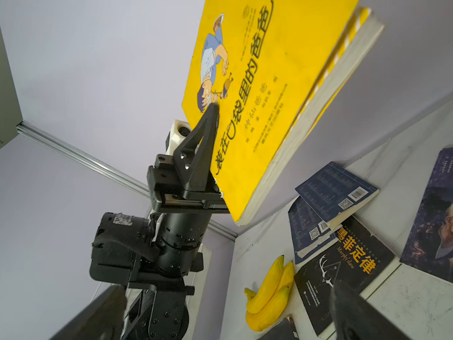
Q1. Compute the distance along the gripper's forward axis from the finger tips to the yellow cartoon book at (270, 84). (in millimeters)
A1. 95 millimeters.

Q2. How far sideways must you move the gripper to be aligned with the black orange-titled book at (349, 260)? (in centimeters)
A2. 25.8 centimeters to the right.

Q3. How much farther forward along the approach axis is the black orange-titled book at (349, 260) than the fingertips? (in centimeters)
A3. 25.0 centimeters.

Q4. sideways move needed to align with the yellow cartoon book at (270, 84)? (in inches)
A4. 1.3 inches to the right.

